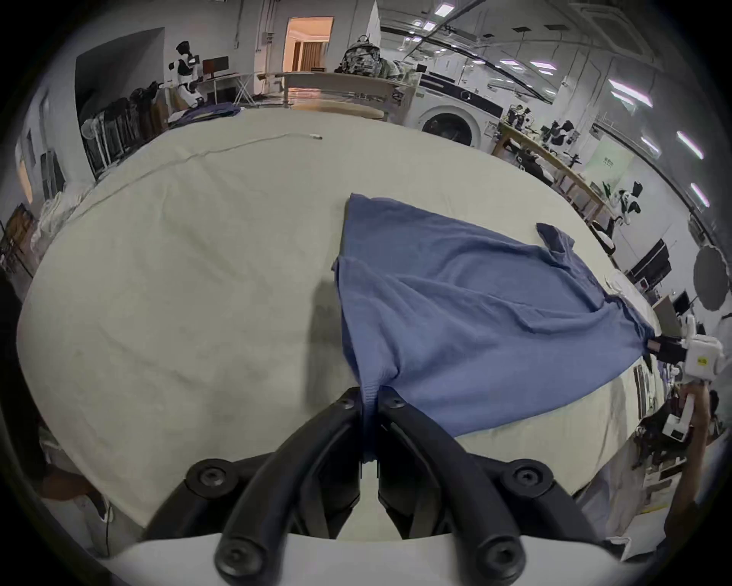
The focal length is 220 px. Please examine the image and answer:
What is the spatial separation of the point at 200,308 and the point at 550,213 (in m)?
0.964

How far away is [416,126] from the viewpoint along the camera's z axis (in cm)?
110.0

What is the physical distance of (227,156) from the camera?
0.331 m

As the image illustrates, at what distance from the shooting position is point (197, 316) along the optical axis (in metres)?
0.171

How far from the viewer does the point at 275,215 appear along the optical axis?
0.261 metres

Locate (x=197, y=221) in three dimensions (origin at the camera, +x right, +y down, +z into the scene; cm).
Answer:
(-23.2, -9.9, 22.8)

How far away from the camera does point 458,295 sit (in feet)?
0.752

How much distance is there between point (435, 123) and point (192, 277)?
5.054ft

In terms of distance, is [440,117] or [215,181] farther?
[440,117]

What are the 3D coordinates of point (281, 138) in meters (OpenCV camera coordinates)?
(-0.204, -0.374, 0.412)

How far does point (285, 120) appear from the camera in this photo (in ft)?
1.696

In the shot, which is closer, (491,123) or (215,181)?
(215,181)

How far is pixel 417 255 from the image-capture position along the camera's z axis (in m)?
0.234

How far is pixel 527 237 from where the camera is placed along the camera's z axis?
0.385 meters

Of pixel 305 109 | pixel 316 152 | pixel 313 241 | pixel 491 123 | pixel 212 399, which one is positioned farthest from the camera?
pixel 305 109

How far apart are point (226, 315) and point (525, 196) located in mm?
852

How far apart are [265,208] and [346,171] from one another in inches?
6.93

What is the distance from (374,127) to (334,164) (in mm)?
402

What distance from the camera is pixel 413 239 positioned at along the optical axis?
0.812 ft

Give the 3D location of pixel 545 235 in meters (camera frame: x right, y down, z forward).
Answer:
(0.448, -0.145, 0.408)

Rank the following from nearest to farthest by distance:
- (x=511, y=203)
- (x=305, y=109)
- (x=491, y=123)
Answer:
(x=511, y=203), (x=491, y=123), (x=305, y=109)

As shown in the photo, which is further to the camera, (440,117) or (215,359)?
(440,117)
